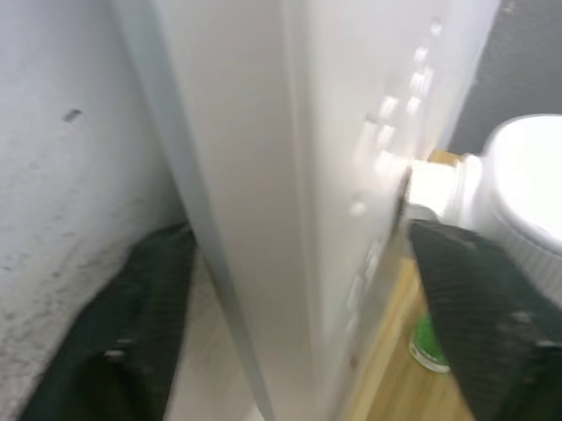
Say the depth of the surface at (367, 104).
6.7 cm

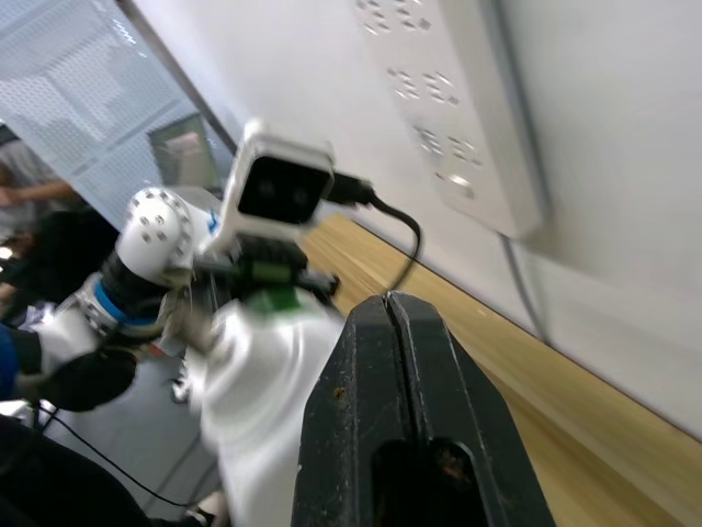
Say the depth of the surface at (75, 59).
119.1 cm

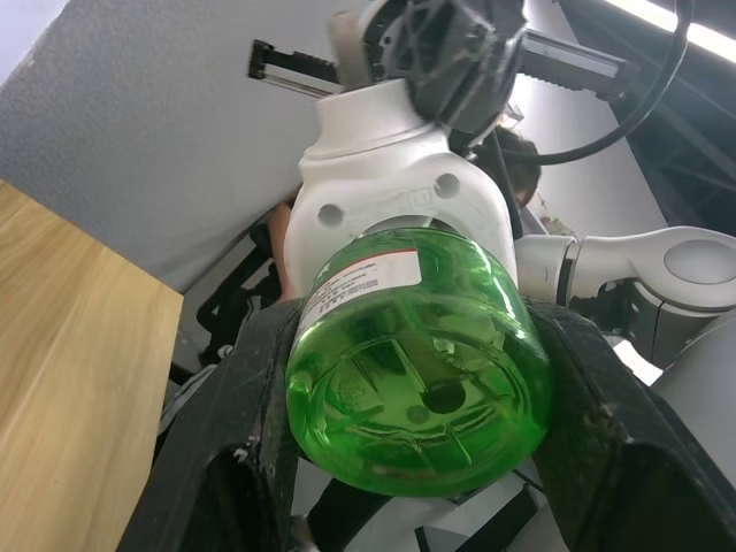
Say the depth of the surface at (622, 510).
6.1 cm

